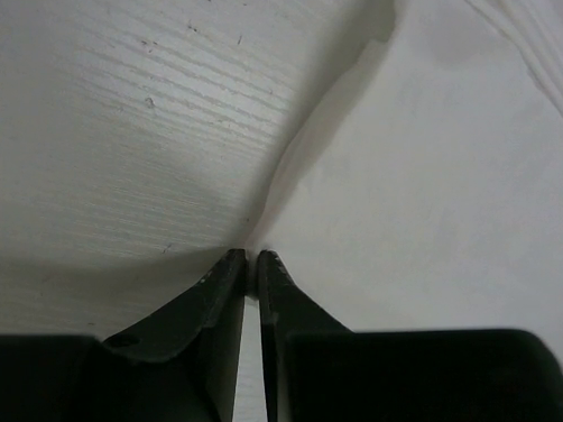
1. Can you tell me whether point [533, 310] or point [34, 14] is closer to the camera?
point [34, 14]
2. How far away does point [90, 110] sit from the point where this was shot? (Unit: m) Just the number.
0.119
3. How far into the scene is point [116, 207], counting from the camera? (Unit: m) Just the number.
0.128
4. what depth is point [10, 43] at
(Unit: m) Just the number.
0.107
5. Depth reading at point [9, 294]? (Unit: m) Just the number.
0.117
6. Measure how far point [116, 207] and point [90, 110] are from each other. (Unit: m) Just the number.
0.028
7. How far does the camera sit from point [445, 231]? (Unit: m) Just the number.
0.213
